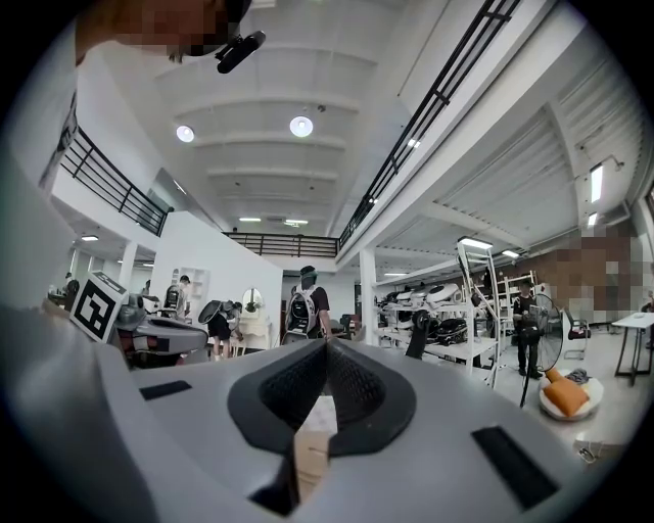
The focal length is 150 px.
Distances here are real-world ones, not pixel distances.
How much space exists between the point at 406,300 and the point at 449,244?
2584mm

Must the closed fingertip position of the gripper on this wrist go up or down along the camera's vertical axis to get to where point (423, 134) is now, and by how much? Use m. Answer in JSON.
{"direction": "up", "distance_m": 1.807}

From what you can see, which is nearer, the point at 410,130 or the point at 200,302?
the point at 410,130

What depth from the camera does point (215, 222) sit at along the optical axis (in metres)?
6.57

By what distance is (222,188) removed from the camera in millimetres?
5757

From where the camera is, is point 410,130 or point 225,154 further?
point 225,154

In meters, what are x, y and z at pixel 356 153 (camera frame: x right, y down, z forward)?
(0.829, -3.281, 4.028)

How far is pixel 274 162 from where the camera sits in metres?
4.93

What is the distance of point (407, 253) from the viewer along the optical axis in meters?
3.85

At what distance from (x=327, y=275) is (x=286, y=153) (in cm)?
476.3

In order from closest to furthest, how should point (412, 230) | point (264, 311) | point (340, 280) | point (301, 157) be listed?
1. point (412, 230)
2. point (264, 311)
3. point (301, 157)
4. point (340, 280)

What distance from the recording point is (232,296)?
10.752ft

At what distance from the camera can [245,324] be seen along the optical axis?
2.90 m

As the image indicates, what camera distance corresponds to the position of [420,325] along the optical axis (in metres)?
1.13

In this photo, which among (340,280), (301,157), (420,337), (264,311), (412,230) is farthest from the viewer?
(340,280)

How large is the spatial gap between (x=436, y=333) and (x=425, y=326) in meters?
0.55

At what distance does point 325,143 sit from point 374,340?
5675mm

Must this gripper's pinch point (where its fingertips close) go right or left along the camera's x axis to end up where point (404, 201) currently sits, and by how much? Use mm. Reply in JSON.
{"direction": "right", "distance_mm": 971}

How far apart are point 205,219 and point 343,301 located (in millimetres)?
7726

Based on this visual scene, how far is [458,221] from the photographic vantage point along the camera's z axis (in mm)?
2020

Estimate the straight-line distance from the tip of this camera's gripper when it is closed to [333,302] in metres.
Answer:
6.00

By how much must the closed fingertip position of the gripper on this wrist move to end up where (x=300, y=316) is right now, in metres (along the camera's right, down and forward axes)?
(-0.300, 0.540, 1.565)

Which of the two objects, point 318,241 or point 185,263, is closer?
point 185,263

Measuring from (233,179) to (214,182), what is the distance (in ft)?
3.24

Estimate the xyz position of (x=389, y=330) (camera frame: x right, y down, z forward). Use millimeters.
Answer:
(990, 1083, 2286)

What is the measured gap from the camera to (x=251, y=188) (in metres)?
6.01

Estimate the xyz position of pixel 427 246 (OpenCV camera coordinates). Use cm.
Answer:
(255.2, -42.8, 357.6)
